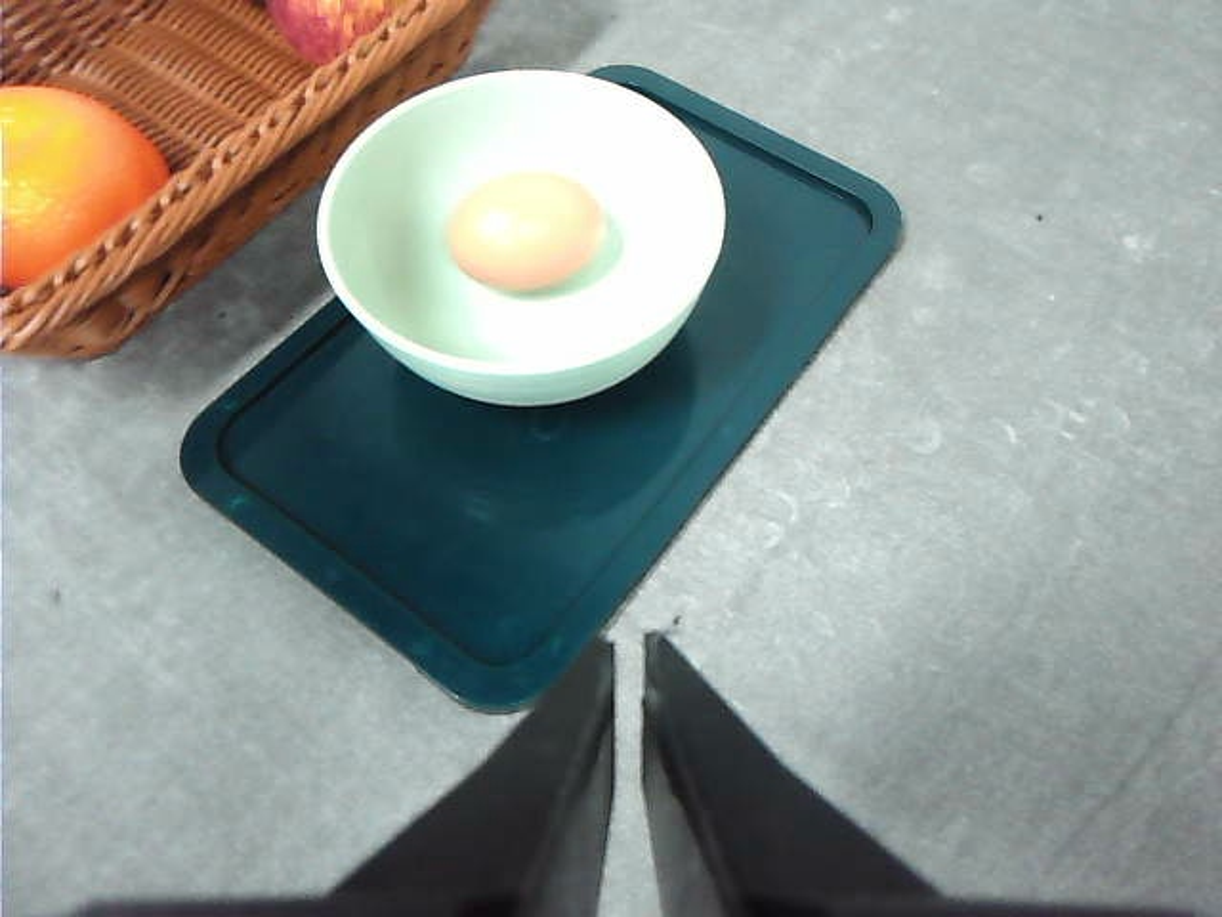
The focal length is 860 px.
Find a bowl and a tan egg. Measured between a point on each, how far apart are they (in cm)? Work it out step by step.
Bowl: at (440, 128), depth ≈ 31.5 cm
Tan egg: at (524, 234), depth ≈ 31.0 cm
Gap across the image ≈ 5.0 cm
Depth gap = 31.5 − 31.0 = 0.5 cm
Distance = √(gap across the image² + depth gap²) = √(5.0² + 0.5²) = 5.0 cm
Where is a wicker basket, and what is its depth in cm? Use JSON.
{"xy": [273, 134], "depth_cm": 30.4}
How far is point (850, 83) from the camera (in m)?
0.410
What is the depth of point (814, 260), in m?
0.354
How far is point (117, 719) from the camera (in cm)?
26.8
